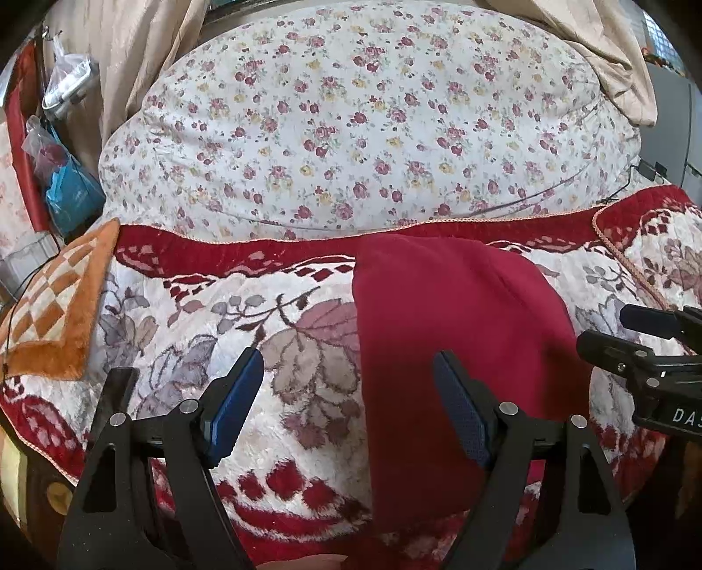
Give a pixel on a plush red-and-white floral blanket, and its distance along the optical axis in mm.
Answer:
[263, 333], 289 mm

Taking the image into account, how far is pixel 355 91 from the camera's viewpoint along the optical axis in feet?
1.38

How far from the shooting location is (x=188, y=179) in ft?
1.58

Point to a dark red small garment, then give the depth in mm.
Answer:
(456, 333), 189 mm

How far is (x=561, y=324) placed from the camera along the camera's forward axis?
0.17 m

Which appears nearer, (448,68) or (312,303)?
(312,303)

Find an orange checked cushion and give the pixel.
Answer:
(57, 307)

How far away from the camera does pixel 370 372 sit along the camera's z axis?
18.0 cm

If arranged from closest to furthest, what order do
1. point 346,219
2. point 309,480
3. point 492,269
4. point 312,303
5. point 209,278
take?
point 309,480, point 492,269, point 312,303, point 209,278, point 346,219

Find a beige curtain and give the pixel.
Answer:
[132,53]

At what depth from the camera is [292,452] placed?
0.608 ft

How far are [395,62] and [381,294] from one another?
0.49m

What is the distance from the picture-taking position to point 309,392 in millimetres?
226

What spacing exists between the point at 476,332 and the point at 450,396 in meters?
0.12

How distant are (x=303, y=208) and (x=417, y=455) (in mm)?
443

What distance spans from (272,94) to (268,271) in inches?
14.61

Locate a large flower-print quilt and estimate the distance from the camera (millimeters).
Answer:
(360, 123), 439 millimeters

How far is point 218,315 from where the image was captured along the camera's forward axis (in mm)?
314

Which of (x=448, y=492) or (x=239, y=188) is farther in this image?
(x=239, y=188)

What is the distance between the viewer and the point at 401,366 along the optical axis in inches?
6.98

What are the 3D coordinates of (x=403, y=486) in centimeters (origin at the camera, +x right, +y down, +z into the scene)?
(3.2, 11.3, 12.2)

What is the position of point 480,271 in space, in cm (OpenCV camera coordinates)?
(12.3, -1.5, 23.0)
